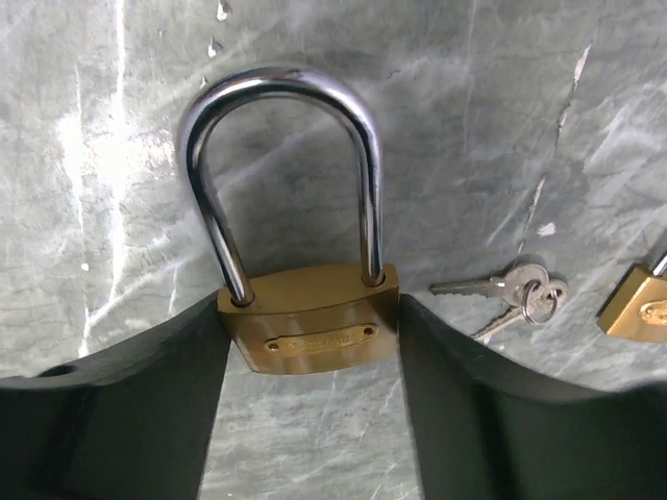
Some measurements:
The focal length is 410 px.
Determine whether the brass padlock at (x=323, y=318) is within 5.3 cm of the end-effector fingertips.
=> Yes
